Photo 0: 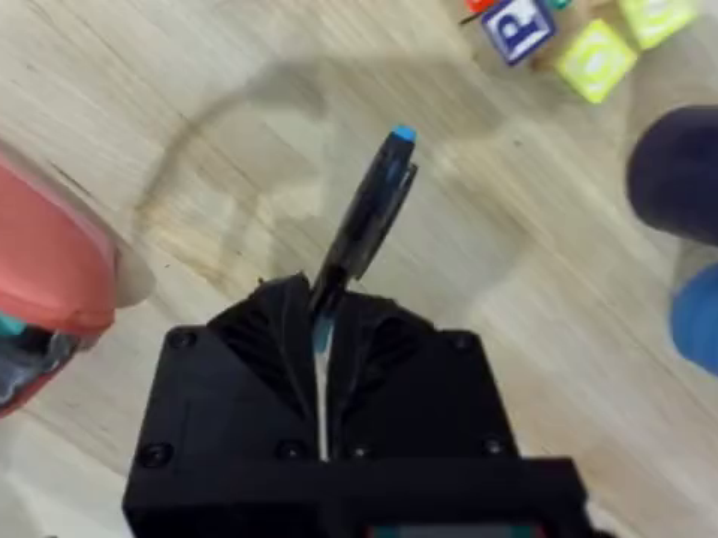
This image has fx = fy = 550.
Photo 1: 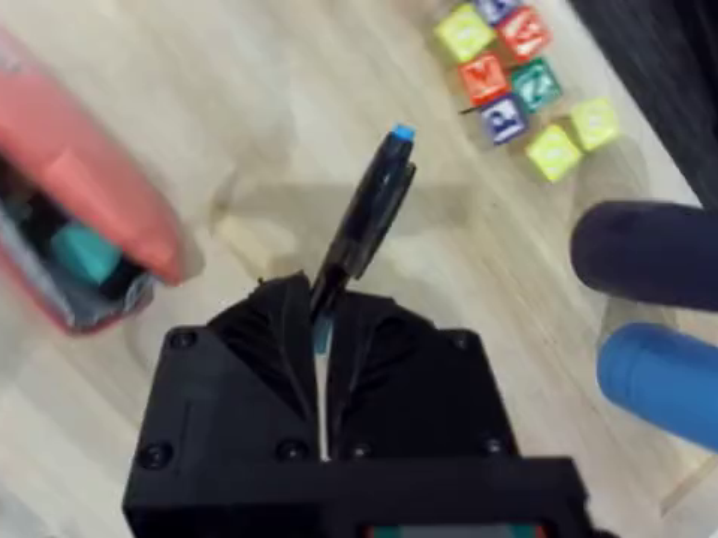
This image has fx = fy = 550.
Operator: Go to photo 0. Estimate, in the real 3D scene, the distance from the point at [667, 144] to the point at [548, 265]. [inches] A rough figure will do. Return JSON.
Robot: {"estimate_in": 4}
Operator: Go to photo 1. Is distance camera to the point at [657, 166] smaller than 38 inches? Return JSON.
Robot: {"estimate": true}
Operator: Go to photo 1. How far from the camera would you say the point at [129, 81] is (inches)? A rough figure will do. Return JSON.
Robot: {"estimate_in": 14}
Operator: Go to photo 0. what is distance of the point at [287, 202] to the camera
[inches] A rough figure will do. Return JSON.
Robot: {"estimate_in": 12}
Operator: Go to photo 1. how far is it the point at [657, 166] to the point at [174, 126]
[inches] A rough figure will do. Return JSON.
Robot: {"estimate_in": 15}
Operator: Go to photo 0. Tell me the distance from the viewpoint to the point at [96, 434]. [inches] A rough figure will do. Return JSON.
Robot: {"estimate_in": 13}
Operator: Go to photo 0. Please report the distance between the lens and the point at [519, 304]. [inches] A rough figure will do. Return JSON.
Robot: {"estimate_in": 14}
